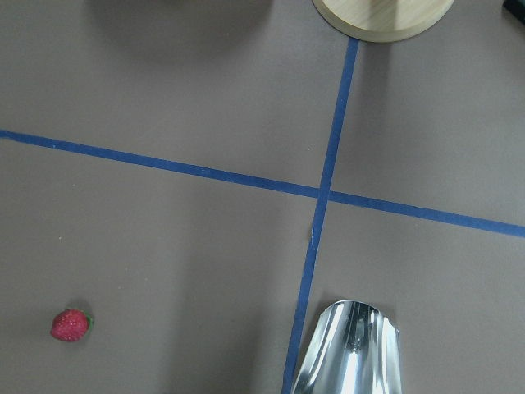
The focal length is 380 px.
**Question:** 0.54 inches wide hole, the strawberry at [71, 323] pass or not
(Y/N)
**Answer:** N

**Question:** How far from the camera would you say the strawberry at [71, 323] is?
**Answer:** Somewhere near 14.3 inches.

